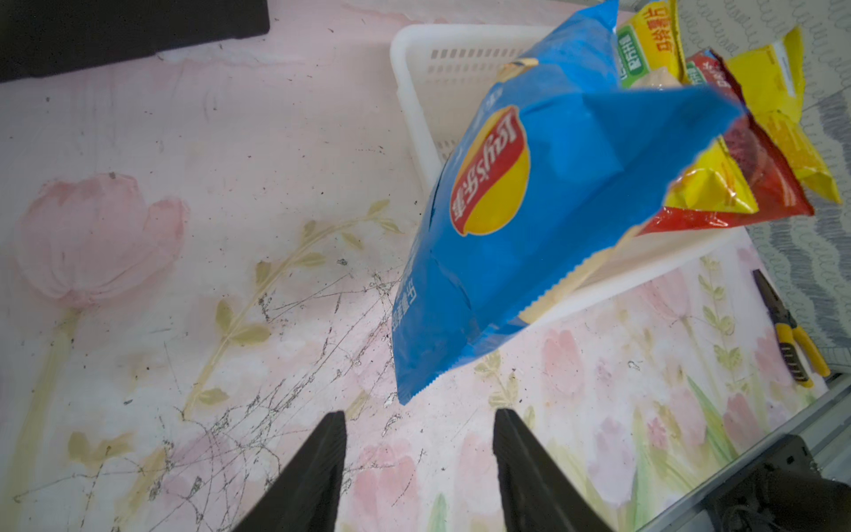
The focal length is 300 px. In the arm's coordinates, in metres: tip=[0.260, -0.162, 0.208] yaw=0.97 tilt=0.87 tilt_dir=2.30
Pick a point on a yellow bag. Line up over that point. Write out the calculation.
Yellow bag: at (767, 69)
Going straight down, the gripper lands at: (362, 399)
Offset right in the image: about 0.344 m
Offset up in the image: about 0.271 m
Image right, in the arm's axes = (cos(yaw), sin(yaw)) = (cos(0.97), sin(0.97)) = (0.565, 0.825)
Image up, in the arm's axes = (-sin(yaw), cos(yaw)) = (-0.825, 0.565)
Move = offset right * image right + offset up * image up = 0.344 * (0.565, 0.825) + 0.271 * (-0.825, 0.565) = (-0.029, 0.437) m
New position = tip + move = (0.260, -0.162) + (-0.029, 0.437) = (0.231, 0.275) m
Distance to move = sqrt((-0.029)^2 + 0.437^2) = 0.438 m
Already lined up (within 0.02 m)? 0.438 >= 0.02, so no
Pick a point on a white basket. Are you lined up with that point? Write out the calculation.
White basket: at (447, 60)
Going straight down, the gripper lands at: (362, 399)
Offset right in the image: about 0.054 m
Offset up in the image: about 0.293 m
Image right, in the arm's axes = (cos(yaw), sin(yaw)) = (cos(0.97), sin(0.97)) = (0.565, 0.825)
Image up, in the arm's axes = (-sin(yaw), cos(yaw)) = (-0.825, 0.565)
Move = offset right * image right + offset up * image up = 0.054 * (0.565, 0.825) + 0.293 * (-0.825, 0.565) = (-0.211, 0.210) m
New position = tip + move = (0.260, -0.162) + (-0.211, 0.210) = (0.049, 0.048) m
Distance to move = sqrt((-0.211)^2 + 0.210^2) = 0.298 m
Lined up (within 0.02 m)? 0.298 >= 0.02, so no
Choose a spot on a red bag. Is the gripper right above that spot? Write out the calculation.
Red bag: at (704, 63)
Going straight down, the gripper lands at: (362, 399)
Offset right in the image: about 0.274 m
Offset up in the image: about 0.265 m
Image right, in the arm's axes = (cos(yaw), sin(yaw)) = (cos(0.97), sin(0.97)) = (0.565, 0.825)
Image up, in the arm's axes = (-sin(yaw), cos(yaw)) = (-0.825, 0.565)
Move = offset right * image right + offset up * image up = 0.274 * (0.565, 0.825) + 0.265 * (-0.825, 0.565) = (-0.064, 0.376) m
New position = tip + move = (0.260, -0.162) + (-0.064, 0.376) = (0.196, 0.214) m
Distance to move = sqrt((-0.064)^2 + 0.376^2) = 0.381 m
Lined up (within 0.02 m)? 0.381 >= 0.02, so no
